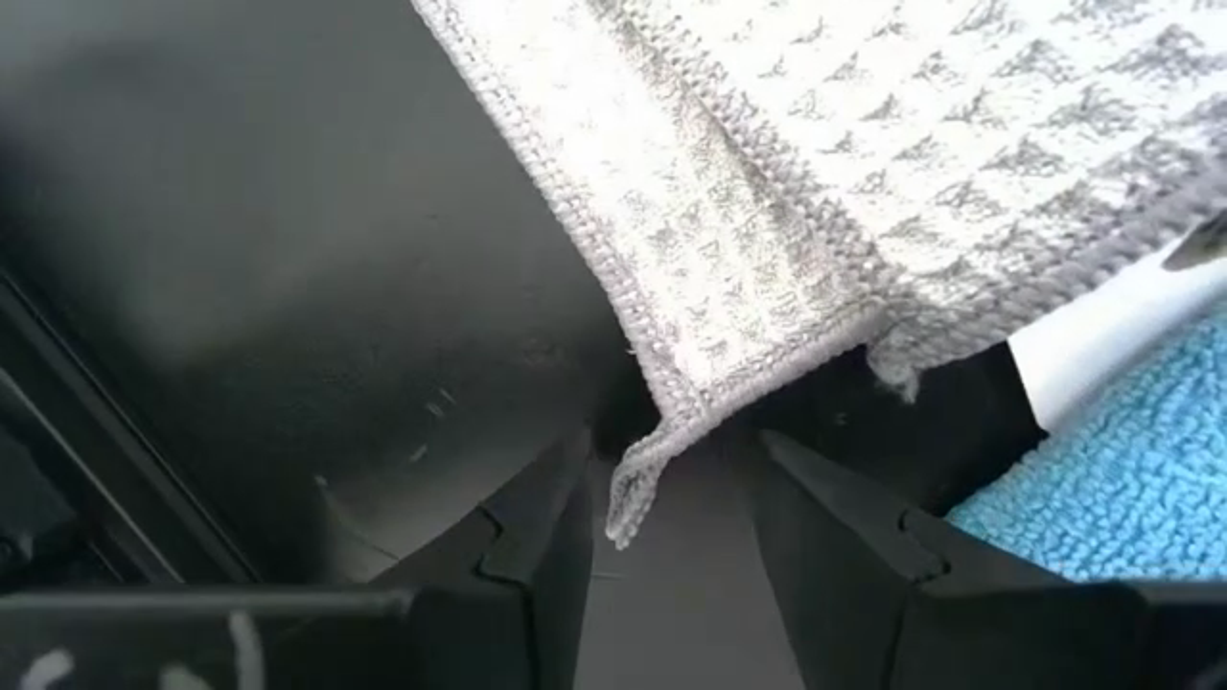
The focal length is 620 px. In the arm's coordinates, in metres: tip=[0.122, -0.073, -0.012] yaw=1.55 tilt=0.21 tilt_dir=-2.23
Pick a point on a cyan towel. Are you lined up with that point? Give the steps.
Cyan towel: at (1124, 478)
Where the gripper would land: (676, 459)
Gap right in the picture: about 0.066 m
Gap up in the picture: about 0.004 m
Picture right, in the arm's axes = (cos(yaw), sin(yaw)) = (cos(1.55), sin(1.55)) = (0.021, 1.000)
Picture up, in the arm's axes = (-sin(yaw), cos(yaw)) = (-1.000, 0.021)
Move = gap right * picture right + gap up * picture up = 0.066 * (0.021, 1.000) + 0.004 * (-1.000, 0.021) = (-0.003, 0.066) m
New position = tip + move = (0.122, -0.073) + (-0.003, 0.066) = (0.119, -0.007) m
Length of the move = sqrt((-0.003)^2 + 0.066^2) = 0.066 m
Lined up (within 0.02 m)? 0.066 >= 0.02, so no
